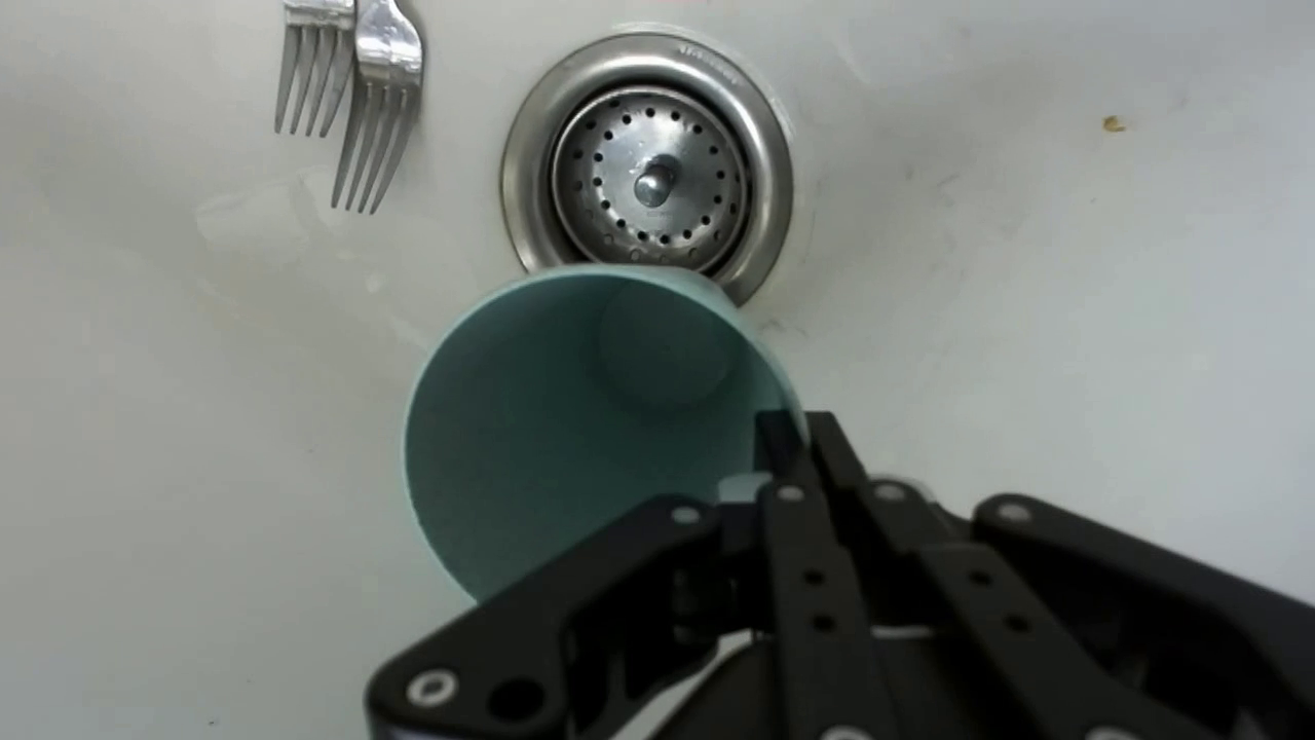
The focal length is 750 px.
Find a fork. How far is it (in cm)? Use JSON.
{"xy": [390, 49], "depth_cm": 29.1}
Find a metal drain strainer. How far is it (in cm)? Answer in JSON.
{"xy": [650, 178], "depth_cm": 30.6}
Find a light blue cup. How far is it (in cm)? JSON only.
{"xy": [596, 386], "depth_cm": 27.8}
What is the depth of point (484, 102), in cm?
29.9
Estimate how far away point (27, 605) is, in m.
0.32
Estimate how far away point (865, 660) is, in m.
0.08
